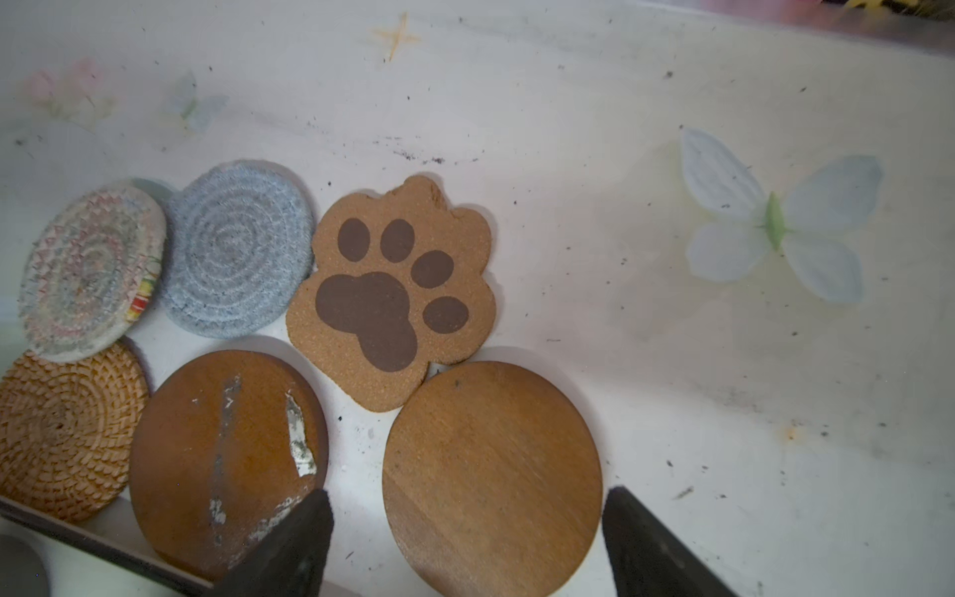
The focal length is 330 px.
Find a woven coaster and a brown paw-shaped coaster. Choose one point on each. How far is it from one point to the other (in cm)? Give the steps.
Woven coaster: at (240, 216), depth ≈ 20.9 cm
Brown paw-shaped coaster: at (393, 307), depth ≈ 19.0 cm
Offset in the image plane ≈ 11.3 cm
Depth offset = 20.9 - 19.0 = 1.9 cm
Distance = √(offset in the image plane² + depth offset²) = √(11.3² + 1.9²) = 11.5 cm
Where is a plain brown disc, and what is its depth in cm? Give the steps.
Position in the image: (492, 488)
Edge pixels: (382, 479), (601, 479)
Size in the image = 601 - 382 = 219 px
Actual size ≈ 11.0 cm
Distance from the camera = focal length · actual size / size in the image = 330 · 11.0 / 219 = 16.6 cm
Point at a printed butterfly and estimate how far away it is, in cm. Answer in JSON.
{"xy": [830, 204], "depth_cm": 18.3}
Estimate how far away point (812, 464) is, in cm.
16.2
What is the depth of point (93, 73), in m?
0.242
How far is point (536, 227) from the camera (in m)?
0.195
